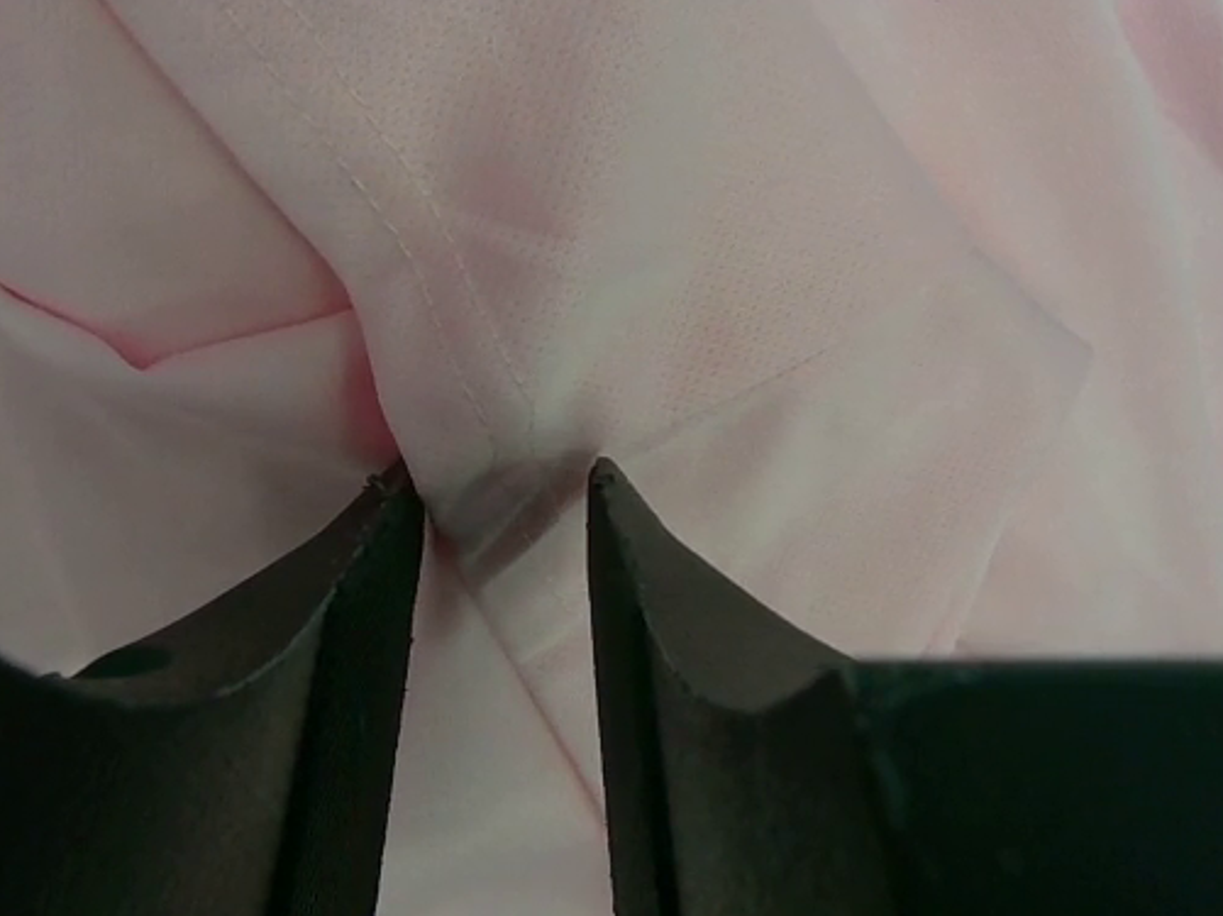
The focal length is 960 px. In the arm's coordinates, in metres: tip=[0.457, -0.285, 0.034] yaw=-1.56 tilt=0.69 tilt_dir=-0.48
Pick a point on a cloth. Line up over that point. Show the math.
Cloth: at (487, 479)
Going straight down, the gripper lands at: (494, 520)
Gap right in the picture ~ -0.003 m
Gap up in the picture ~ 0.008 m
Picture right, in the arm's axes = (cos(yaw), sin(yaw)) = (cos(-1.56), sin(-1.56)) = (0.011, -1.000)
Picture up, in the arm's axes = (-sin(yaw), cos(yaw)) = (1.000, 0.011)
Move = gap right * picture right + gap up * picture up = -0.003 * (0.011, -1.000) + 0.008 * (1.000, 0.011) = (0.008, 0.003) m
New position = tip + move = (0.457, -0.285) + (0.008, 0.003) = (0.465, -0.282) m
Length of the move = sqrt(0.008**2 + 0.003**2) = 0.009 m
Lined up to begin with (within 0.02 m)? 0.009 < 0.02, so yes
